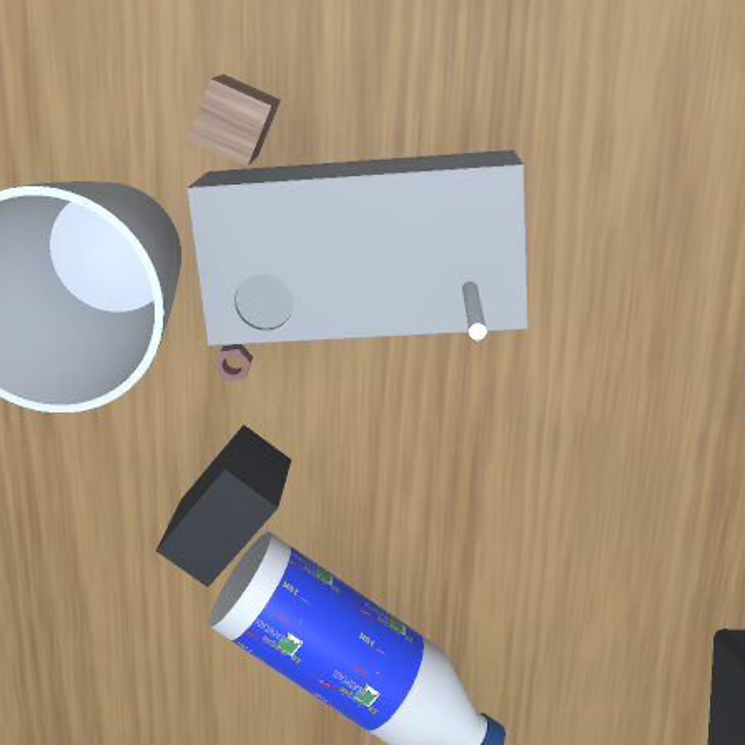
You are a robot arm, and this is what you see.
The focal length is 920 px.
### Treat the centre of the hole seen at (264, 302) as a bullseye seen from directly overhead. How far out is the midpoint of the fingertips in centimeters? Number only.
10

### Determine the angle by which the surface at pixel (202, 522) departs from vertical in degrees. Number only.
90

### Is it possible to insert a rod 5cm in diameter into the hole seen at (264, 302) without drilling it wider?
No.

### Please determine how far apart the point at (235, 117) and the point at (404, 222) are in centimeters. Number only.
10

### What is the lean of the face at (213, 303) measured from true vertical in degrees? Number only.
90

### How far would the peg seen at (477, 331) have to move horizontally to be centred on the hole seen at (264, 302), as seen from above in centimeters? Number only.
11

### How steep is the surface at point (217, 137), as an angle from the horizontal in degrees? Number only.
0

